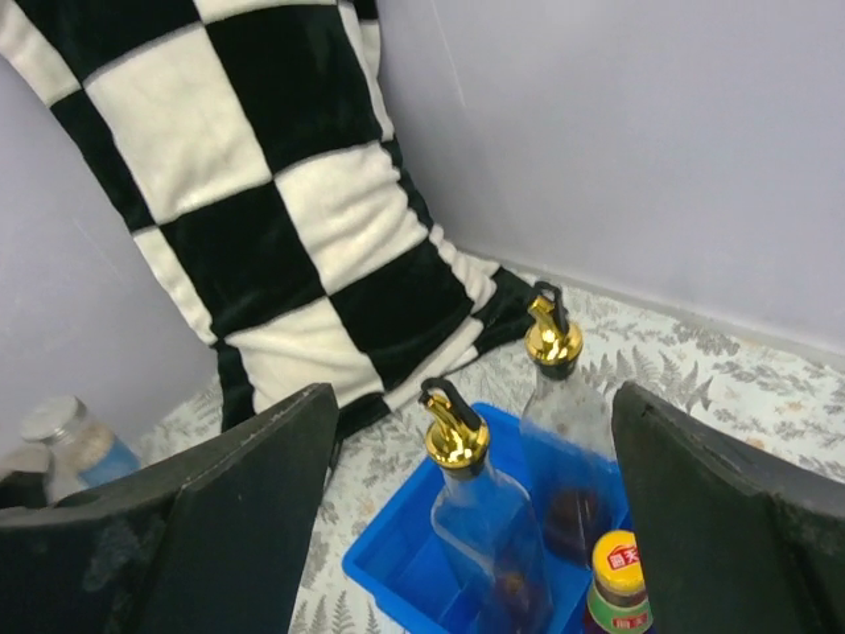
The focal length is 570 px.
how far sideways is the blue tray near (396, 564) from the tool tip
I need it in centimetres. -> 6.9 to the left
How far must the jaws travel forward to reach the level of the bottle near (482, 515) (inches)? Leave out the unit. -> 1.9
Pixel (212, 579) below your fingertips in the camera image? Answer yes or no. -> yes
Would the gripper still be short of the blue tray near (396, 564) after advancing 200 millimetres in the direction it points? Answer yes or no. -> no
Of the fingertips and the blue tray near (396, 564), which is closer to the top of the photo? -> the fingertips
